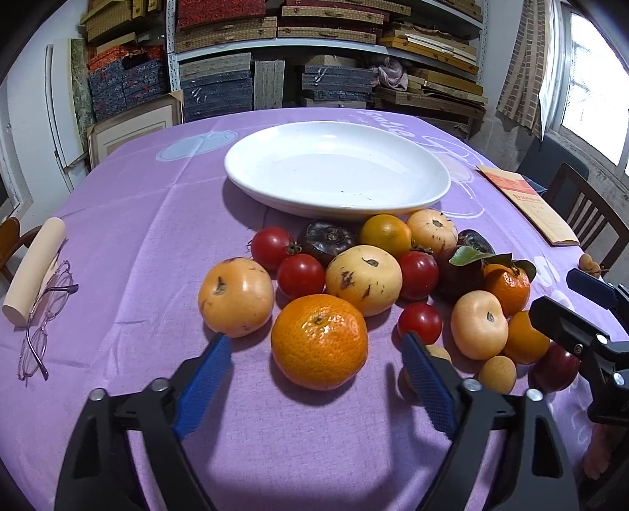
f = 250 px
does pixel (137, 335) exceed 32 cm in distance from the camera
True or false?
False
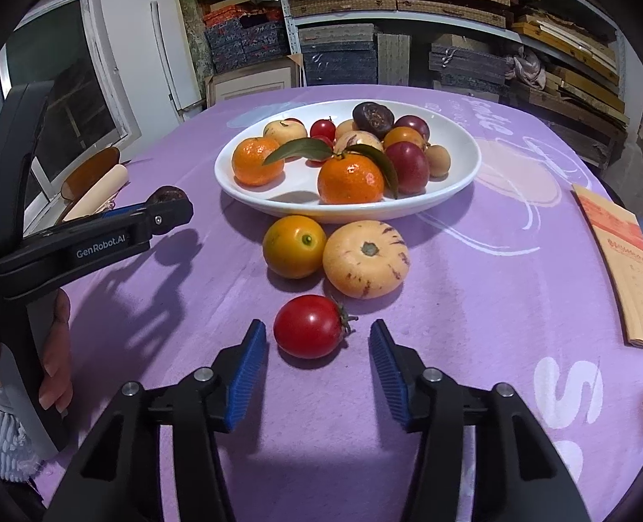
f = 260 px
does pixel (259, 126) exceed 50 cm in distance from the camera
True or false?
False
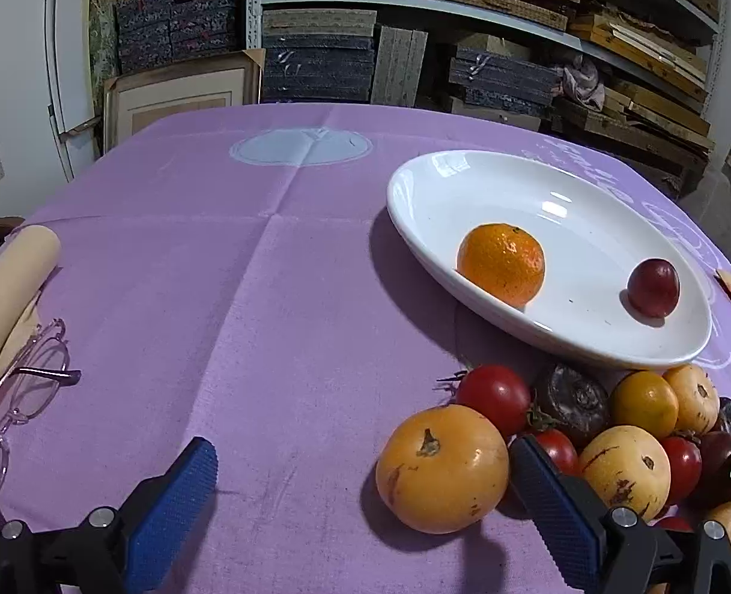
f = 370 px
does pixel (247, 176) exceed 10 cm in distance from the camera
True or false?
True
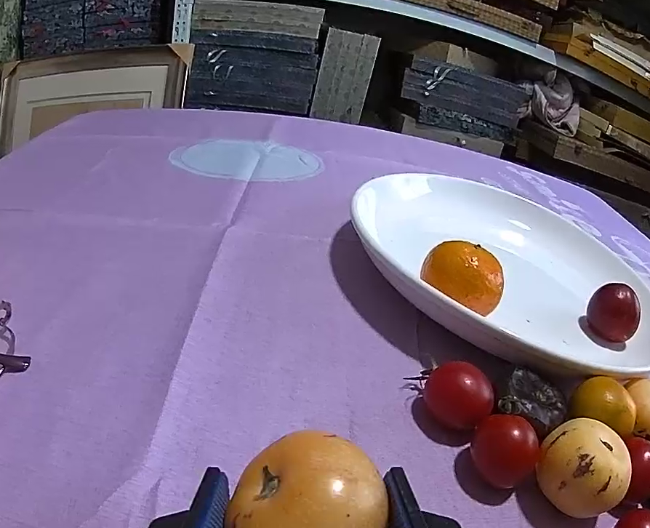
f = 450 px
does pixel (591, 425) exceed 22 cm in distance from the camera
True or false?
False
